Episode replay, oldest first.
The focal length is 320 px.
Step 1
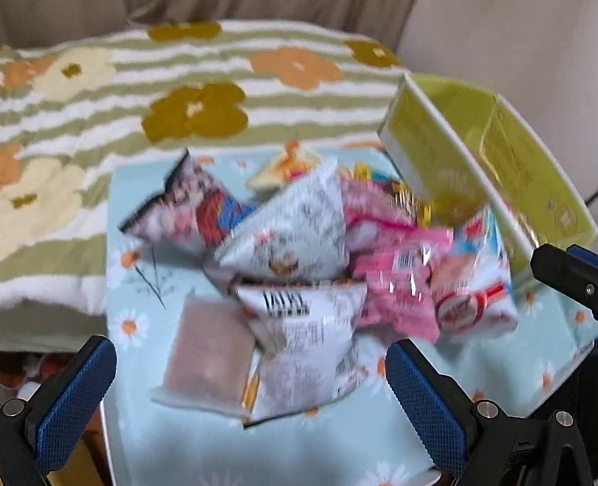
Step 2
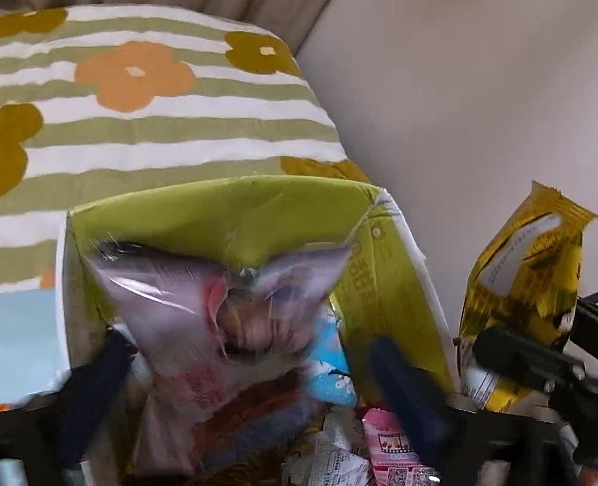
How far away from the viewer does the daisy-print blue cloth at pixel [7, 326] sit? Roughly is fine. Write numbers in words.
Eighteen centimetres.
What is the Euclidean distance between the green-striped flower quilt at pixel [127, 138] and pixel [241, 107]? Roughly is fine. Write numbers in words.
Twenty-eight centimetres.
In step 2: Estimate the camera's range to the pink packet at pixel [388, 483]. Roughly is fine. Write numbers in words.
Sixteen centimetres.
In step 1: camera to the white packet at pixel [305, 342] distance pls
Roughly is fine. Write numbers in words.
Twenty-two centimetres.
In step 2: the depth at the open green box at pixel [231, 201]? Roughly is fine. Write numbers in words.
Twenty-two centimetres.
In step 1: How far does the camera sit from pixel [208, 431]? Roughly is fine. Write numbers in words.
Twenty-three centimetres.
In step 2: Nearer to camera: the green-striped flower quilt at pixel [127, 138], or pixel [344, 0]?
The green-striped flower quilt at pixel [127, 138].
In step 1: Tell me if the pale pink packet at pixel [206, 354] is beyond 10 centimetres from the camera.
Yep.
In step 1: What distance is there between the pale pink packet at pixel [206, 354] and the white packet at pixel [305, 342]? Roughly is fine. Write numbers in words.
Nine centimetres.
